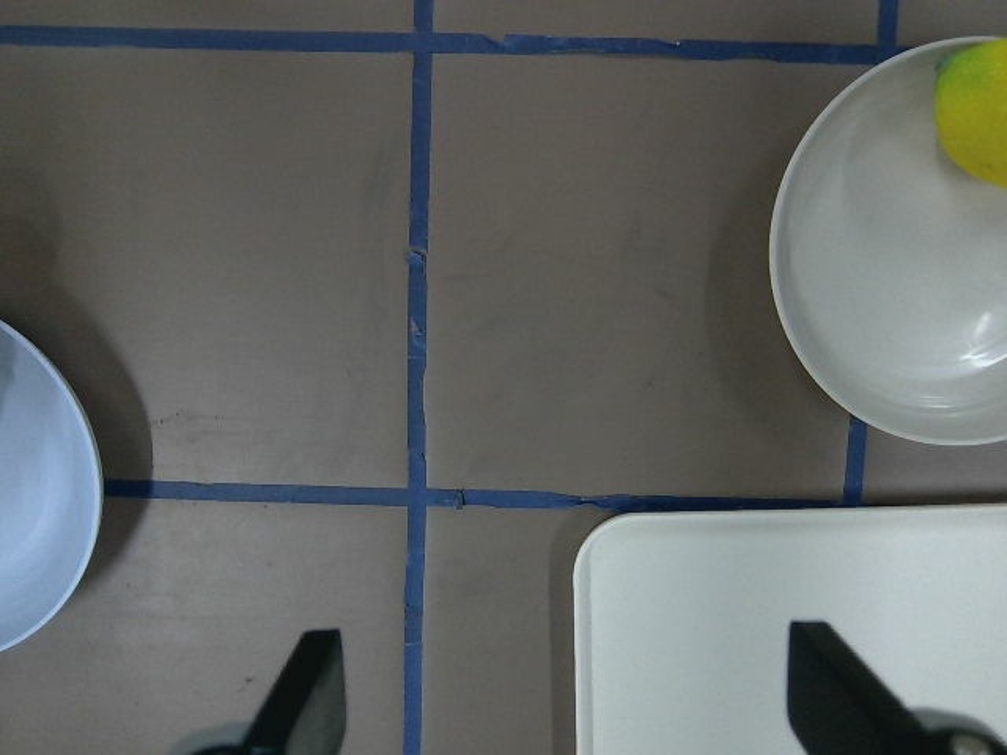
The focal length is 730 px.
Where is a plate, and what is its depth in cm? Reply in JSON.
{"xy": [886, 236], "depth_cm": 38.1}
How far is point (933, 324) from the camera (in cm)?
38.7
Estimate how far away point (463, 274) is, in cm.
38.7
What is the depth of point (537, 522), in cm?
40.2
